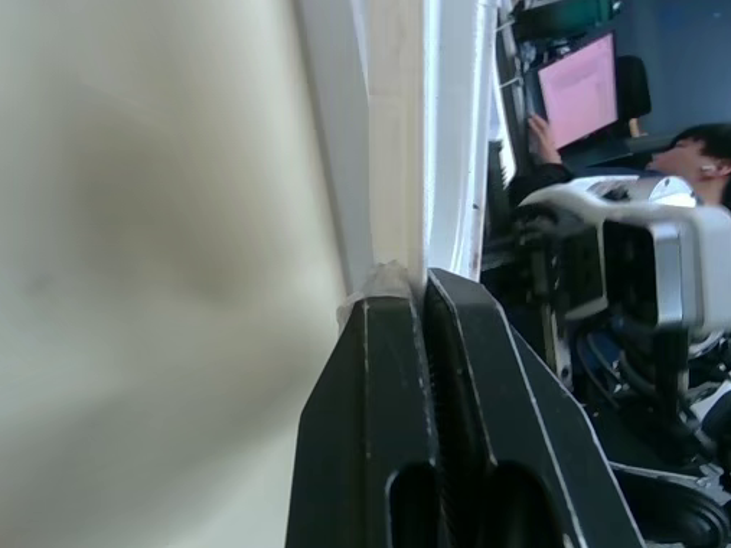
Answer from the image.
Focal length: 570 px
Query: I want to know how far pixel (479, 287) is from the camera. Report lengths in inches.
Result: The camera is 3.3 inches from pixel (479, 287).
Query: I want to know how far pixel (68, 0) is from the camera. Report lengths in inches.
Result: The camera is 3.8 inches from pixel (68, 0).
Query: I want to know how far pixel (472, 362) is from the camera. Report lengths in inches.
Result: The camera is 2.7 inches from pixel (472, 362).
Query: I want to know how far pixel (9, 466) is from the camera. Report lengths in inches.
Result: The camera is 3.5 inches from pixel (9, 466).
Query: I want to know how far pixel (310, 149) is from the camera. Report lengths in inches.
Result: The camera is 6.7 inches from pixel (310, 149).
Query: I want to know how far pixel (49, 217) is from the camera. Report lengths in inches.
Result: The camera is 3.7 inches from pixel (49, 217).
